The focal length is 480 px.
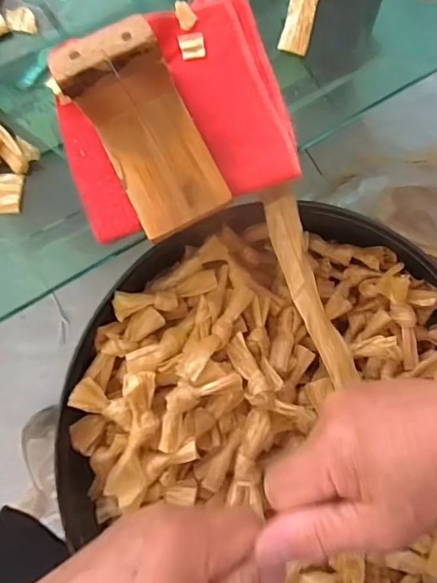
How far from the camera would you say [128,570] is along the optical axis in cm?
24.4

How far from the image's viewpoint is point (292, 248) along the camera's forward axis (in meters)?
0.358

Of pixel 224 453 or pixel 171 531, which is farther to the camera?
pixel 224 453

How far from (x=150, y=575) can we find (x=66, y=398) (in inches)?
6.20

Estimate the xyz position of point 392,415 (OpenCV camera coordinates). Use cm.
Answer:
(9.0, 6.1, 25.1)

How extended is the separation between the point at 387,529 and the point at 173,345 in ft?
0.625

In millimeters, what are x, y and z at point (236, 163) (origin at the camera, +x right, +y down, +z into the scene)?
(14, -91, 330)

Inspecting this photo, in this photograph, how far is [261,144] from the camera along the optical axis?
0.327 metres

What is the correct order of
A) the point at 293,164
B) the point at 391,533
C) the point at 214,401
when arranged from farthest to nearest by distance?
1. the point at 214,401
2. the point at 293,164
3. the point at 391,533

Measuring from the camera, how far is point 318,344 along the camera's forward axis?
0.348 metres

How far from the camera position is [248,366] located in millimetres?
367

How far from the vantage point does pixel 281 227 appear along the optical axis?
0.357 metres

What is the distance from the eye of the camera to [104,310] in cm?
38.1

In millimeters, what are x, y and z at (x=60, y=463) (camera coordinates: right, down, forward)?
(-102, 110, 374)

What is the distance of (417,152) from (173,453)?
55.3cm

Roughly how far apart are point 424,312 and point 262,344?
142mm

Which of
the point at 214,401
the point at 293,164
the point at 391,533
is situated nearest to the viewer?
the point at 391,533

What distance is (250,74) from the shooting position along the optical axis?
12.92 inches

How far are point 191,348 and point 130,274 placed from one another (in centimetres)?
7.2

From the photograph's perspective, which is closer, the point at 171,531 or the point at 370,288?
the point at 171,531

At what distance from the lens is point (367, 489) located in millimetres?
244

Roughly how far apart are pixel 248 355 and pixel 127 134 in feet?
0.585

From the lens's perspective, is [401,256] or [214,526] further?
[401,256]
